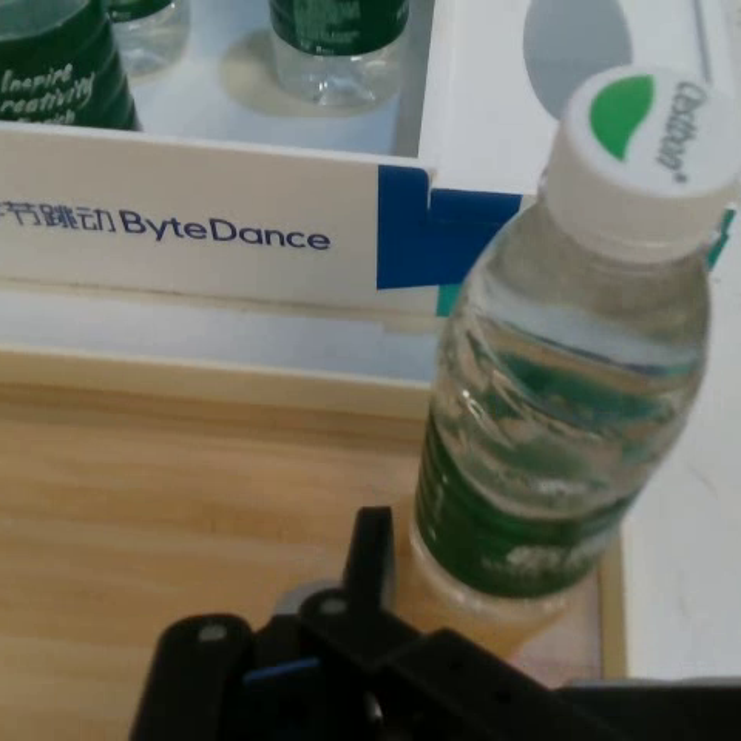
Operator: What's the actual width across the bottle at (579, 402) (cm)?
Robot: about 5.6 centimetres
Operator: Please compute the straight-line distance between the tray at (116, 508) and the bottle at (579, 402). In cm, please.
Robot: about 18.8 centimetres
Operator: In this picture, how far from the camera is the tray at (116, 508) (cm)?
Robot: about 31.5 centimetres
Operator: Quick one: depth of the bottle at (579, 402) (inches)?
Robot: about 7.5 inches
